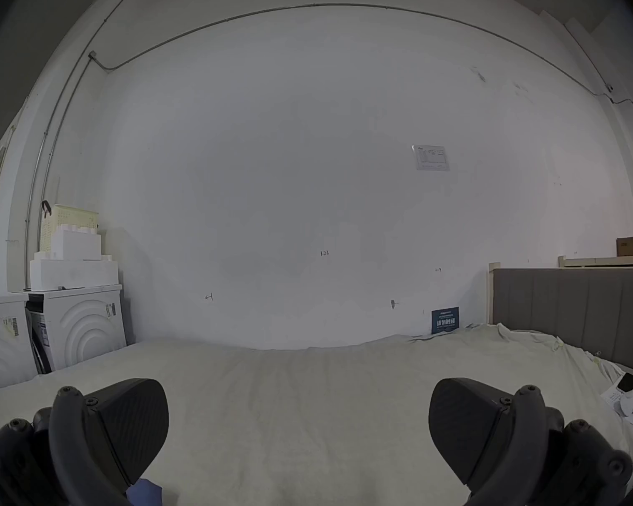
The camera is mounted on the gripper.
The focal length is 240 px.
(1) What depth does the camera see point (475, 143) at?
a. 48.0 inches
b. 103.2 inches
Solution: a. 48.0 inches
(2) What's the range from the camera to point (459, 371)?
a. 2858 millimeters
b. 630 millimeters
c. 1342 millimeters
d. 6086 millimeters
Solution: b. 630 millimeters
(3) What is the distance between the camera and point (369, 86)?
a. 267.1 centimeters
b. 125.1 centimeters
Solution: b. 125.1 centimeters
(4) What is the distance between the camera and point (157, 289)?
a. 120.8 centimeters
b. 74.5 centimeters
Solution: a. 120.8 centimeters
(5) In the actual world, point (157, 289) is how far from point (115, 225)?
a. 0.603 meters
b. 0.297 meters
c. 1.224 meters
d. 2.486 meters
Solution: a. 0.603 meters
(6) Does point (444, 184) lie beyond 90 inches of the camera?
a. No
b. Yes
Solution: a. No
